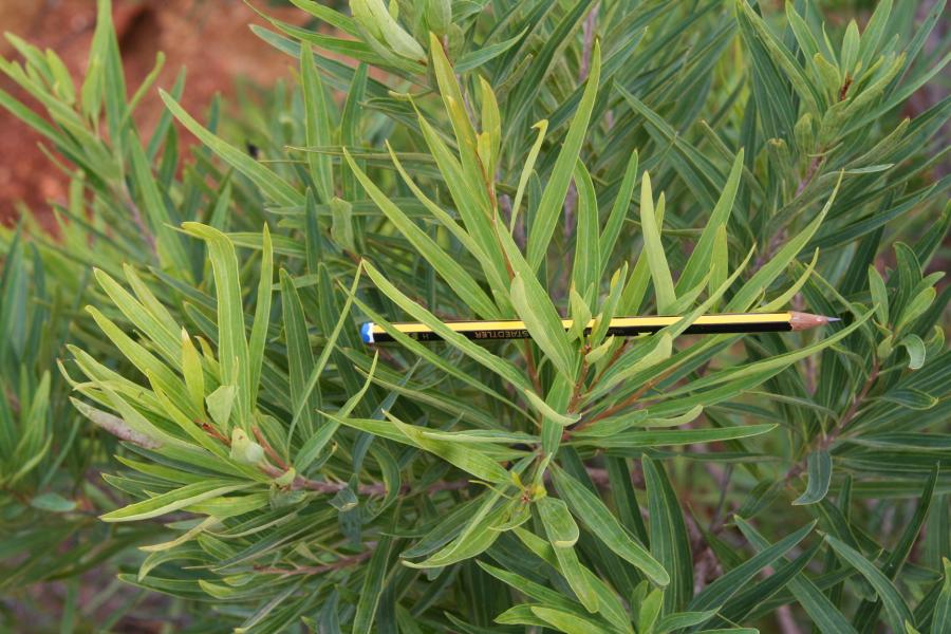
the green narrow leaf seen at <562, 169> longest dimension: 8.0 cm
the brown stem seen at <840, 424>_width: 0.4 cm
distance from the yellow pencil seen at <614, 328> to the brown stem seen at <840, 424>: 15.5 cm
